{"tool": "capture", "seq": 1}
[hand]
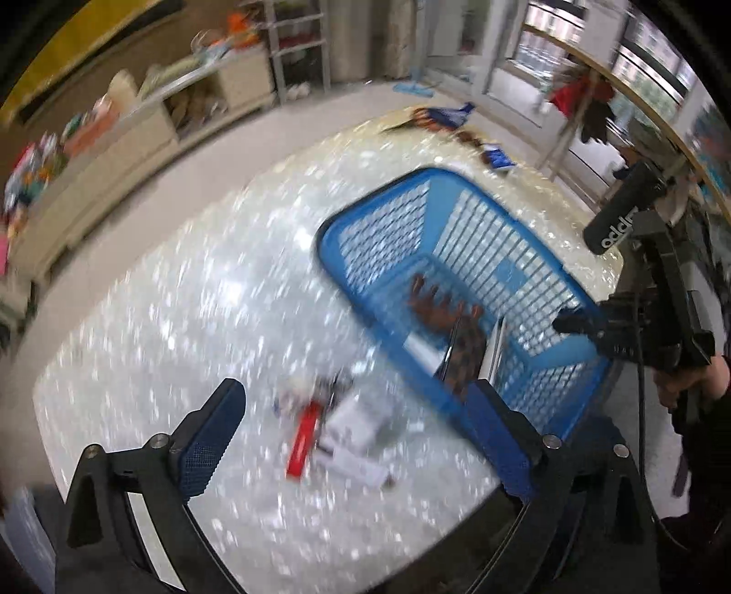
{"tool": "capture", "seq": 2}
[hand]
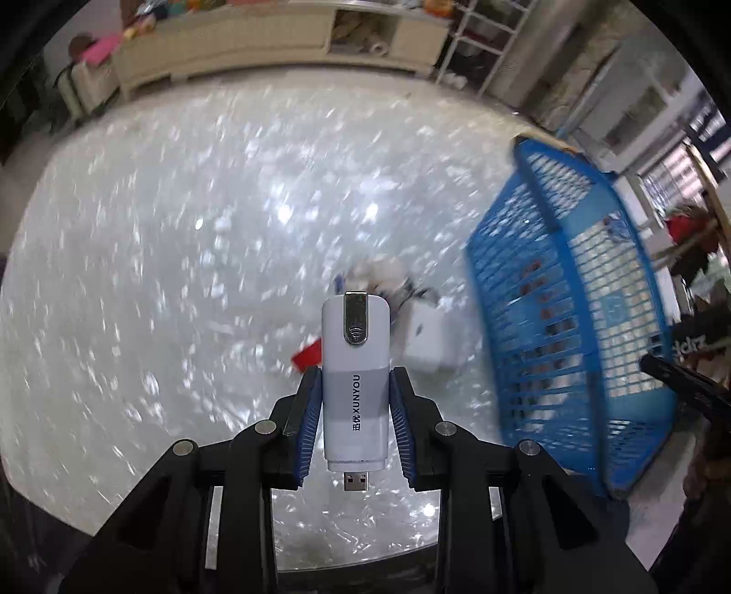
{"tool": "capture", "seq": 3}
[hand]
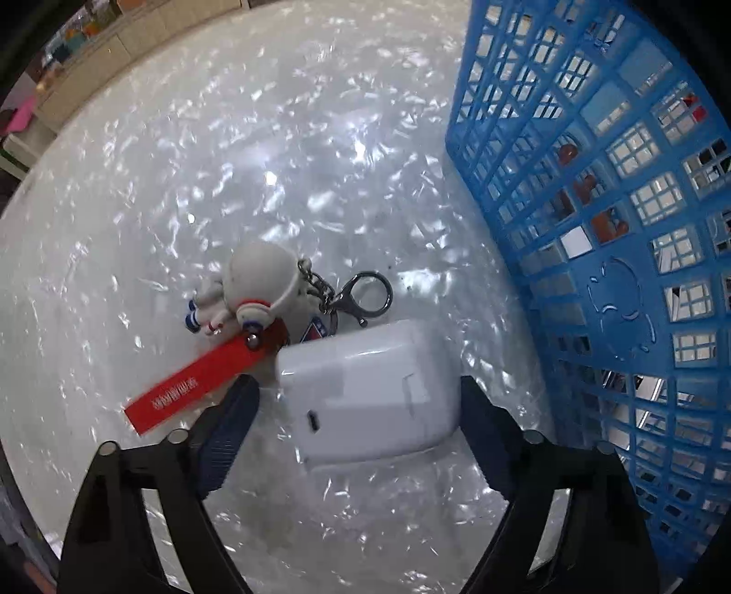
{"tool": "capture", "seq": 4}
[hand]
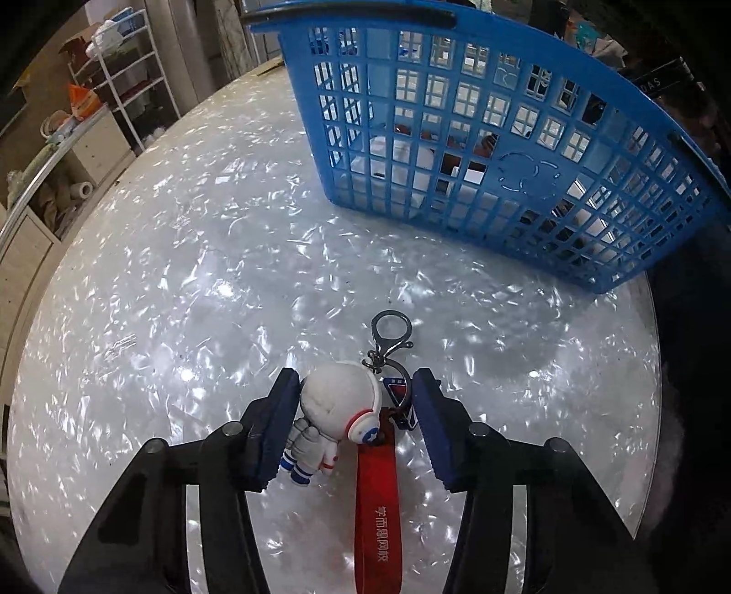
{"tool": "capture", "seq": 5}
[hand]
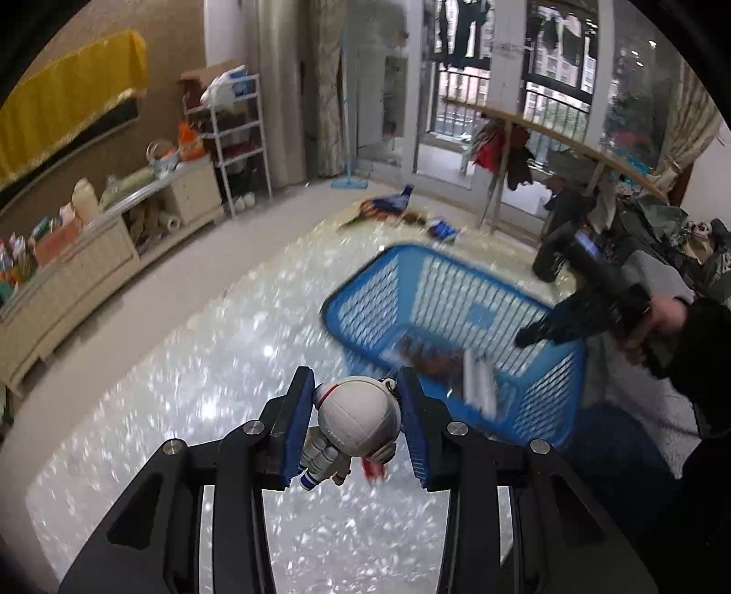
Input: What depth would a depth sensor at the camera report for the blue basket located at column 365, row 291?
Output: The depth is 324 millimetres.
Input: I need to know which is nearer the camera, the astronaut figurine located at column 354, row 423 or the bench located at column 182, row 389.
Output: That's the astronaut figurine.
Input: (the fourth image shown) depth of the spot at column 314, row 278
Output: I'd estimate 159 millimetres.
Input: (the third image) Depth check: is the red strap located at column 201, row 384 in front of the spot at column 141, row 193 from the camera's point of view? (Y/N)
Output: Y
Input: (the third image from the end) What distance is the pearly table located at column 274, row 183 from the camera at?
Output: Estimated at 112 millimetres.
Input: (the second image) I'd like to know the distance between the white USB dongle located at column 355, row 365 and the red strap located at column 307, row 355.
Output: Just about 112 millimetres.
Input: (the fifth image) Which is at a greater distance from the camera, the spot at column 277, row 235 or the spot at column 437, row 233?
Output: I'd go with the spot at column 277, row 235.
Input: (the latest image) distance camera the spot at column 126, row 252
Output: I'd say 1079 millimetres.
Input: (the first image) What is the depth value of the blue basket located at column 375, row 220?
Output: Depth: 264 millimetres.
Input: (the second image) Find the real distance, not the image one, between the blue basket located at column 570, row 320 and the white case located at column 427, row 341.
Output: 115 millimetres
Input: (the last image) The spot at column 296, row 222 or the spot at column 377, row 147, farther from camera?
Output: The spot at column 377, row 147, it's more distant.
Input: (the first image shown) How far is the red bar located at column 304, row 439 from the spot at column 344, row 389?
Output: It's about 74 millimetres.
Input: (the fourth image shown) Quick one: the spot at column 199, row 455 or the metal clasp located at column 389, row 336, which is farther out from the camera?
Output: I'd go with the metal clasp located at column 389, row 336.
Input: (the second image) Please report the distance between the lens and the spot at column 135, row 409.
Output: Somewhere near 183 millimetres.
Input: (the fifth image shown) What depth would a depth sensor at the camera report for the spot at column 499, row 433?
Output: It's 187 millimetres away.
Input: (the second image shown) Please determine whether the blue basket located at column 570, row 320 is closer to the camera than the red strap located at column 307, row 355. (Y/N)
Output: Y
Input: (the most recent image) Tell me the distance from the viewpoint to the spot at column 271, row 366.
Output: Maybe 382 millimetres.
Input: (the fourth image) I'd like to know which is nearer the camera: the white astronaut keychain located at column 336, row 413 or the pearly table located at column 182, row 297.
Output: The closer one is the white astronaut keychain.
